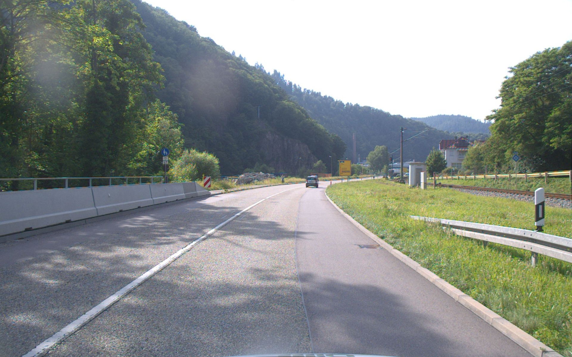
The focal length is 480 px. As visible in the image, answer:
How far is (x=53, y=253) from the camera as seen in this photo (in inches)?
374

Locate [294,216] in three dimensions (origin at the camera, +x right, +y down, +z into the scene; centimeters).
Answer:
(15, 151, 1851)

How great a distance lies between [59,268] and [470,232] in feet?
25.8

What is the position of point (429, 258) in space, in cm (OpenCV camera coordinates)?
(240, 138, 833)

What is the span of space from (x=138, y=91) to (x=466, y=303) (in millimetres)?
28811

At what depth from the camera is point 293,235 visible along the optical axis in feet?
41.6

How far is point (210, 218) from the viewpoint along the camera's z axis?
1714cm

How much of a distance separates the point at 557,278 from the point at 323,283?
312 cm

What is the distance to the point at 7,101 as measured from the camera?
69.0ft

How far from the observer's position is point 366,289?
263 inches

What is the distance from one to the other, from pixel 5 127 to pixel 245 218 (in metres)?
11.4

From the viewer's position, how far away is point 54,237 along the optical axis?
37.9 ft

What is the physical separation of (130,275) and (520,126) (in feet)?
157

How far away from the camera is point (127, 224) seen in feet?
48.8

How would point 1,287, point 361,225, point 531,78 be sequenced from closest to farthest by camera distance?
point 1,287 → point 361,225 → point 531,78

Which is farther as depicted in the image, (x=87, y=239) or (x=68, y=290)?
(x=87, y=239)

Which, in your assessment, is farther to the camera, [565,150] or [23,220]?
[565,150]

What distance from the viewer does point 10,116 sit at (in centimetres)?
2077

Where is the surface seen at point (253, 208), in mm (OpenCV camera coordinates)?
(-1746, 1487, 22941)

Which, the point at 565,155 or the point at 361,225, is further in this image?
the point at 565,155

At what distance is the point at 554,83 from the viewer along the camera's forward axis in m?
46.2

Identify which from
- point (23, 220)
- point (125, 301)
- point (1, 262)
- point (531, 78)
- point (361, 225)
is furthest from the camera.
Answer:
point (531, 78)

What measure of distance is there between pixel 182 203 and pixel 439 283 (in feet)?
65.1
